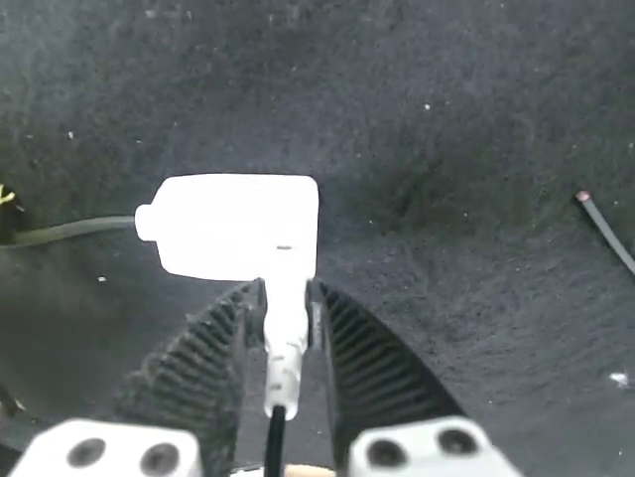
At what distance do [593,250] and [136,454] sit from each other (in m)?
0.145

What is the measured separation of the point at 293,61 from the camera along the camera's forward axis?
11.6 cm

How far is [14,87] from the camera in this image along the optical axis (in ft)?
0.410

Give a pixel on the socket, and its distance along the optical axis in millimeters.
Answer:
[238, 226], 138 millimeters

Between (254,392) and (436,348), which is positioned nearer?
(436,348)

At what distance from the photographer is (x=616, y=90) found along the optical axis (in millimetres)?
116

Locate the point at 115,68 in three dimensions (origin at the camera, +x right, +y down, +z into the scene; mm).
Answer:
(-52, -43, 120)

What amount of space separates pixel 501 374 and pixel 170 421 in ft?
0.506

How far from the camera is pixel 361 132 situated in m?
0.127

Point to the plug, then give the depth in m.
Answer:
(285, 338), 0.120 m

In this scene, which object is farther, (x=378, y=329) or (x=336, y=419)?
(x=378, y=329)

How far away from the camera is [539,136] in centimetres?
12.5

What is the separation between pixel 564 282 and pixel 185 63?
0.140 m

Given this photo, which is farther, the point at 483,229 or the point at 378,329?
the point at 483,229

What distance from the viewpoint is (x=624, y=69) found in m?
0.112

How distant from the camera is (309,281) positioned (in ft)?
0.430

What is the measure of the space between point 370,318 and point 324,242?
1.82 inches

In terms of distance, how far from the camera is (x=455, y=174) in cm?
13.4

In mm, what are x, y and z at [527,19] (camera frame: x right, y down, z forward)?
(51, -50, 106)
